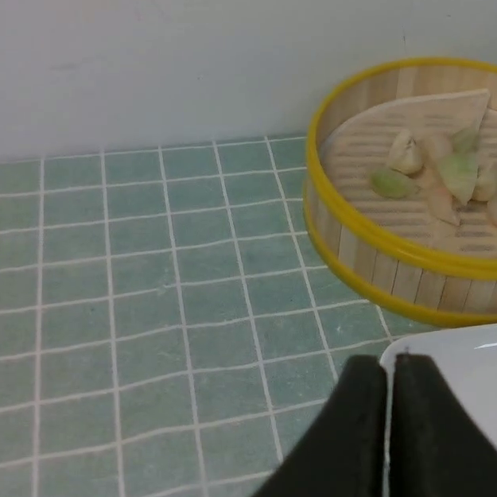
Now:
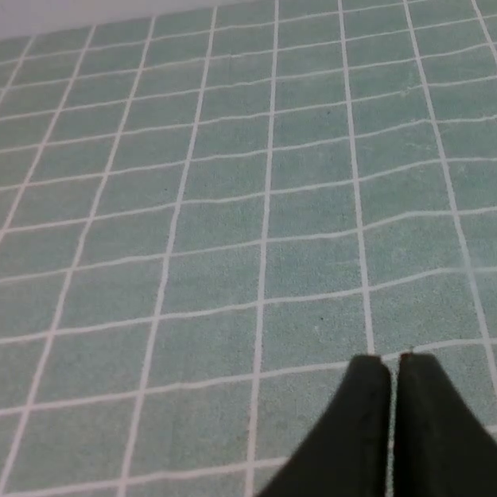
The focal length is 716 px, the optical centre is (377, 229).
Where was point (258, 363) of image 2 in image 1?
out of view
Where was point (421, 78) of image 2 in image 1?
[175, 275]
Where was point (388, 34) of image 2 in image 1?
[147, 218]
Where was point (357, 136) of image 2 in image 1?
[118, 339]
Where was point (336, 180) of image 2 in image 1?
[99, 388]
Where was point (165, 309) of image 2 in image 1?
out of view
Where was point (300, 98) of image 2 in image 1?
[66, 290]
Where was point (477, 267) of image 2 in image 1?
[210, 481]
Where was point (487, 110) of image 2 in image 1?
[228, 314]
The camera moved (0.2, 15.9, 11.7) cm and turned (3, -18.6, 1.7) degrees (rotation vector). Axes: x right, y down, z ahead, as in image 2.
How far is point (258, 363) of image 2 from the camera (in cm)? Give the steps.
In image 1: out of view, so can't triangulate
Depth by eye ≈ 29.5 cm
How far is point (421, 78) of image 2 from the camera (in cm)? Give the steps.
In image 1: (175, 275)
Lens distortion: small
With the camera's turn undone = (175, 275) rotated by (-3, 18.6, -1.7) degrees = (414, 313)
Parallax in y = 313 − 78 = 235 px
Pixels from centre = 313 − 229 = 84 px
Depth = (focal length × move down − pixels from centre × move ahead) ÷ parallax = (716 × 15.9 − 84 × 11.7) ÷ 235 = (11384.4 − 982.8) ÷ 235 = 10401.6 ÷ 235 = 44.3 cm
